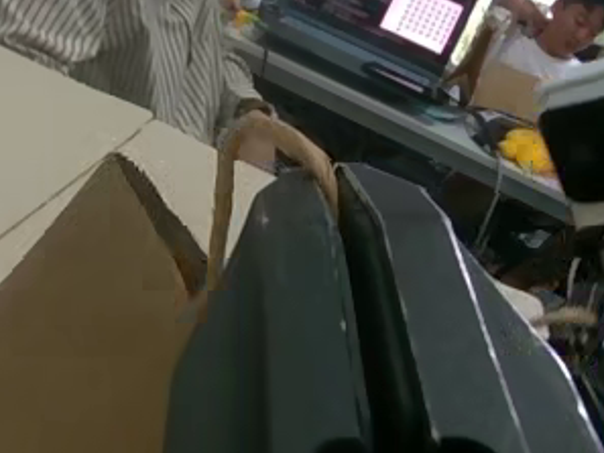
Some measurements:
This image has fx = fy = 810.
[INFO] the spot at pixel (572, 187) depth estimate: 0.28 m
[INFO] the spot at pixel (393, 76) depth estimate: 1.28 m
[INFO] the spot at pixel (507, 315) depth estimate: 0.07 m
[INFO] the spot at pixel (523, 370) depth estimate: 0.07 m
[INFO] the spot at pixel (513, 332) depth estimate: 0.07 m
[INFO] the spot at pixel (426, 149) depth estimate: 1.25 m
